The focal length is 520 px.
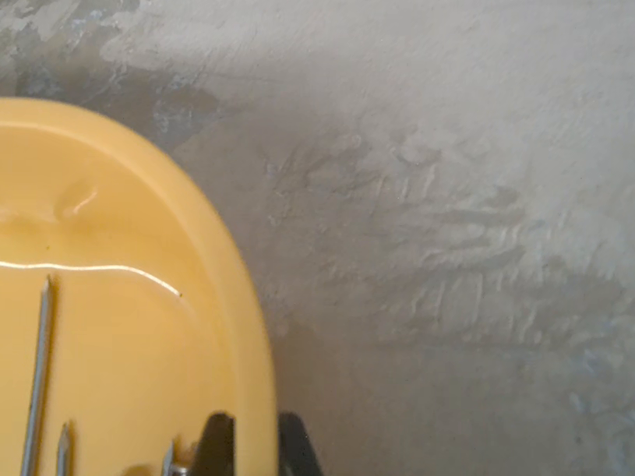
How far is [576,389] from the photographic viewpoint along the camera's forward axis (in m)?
0.131

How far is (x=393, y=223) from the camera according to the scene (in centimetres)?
15.3

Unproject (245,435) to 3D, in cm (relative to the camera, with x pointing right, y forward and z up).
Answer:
(-1.1, 8.4, -2.7)

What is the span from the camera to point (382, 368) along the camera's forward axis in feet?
0.464

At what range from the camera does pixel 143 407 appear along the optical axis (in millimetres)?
140

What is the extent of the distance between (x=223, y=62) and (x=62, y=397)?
115 millimetres

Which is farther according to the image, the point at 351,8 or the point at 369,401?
the point at 351,8

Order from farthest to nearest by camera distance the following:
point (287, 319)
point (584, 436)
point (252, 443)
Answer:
point (287, 319)
point (584, 436)
point (252, 443)

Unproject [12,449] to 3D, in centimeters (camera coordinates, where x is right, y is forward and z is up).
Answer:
(-8.2, 14.1, -5.2)

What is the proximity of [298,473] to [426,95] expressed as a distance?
0.113m

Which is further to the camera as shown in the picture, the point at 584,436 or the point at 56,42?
the point at 56,42

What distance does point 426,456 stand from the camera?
13.3 centimetres

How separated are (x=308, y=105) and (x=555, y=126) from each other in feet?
0.237

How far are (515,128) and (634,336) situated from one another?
5.5 centimetres

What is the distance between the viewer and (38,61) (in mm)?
214

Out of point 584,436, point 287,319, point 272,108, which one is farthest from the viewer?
point 272,108

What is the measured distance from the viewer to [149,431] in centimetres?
13.8

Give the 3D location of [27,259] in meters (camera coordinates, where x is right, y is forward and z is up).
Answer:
(-0.088, 0.152, -0.006)

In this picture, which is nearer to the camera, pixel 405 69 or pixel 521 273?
pixel 521 273

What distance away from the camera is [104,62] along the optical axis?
203 mm

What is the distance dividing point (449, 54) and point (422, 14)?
0.71 inches

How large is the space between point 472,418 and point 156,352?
79 mm

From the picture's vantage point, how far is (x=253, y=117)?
0.577 ft
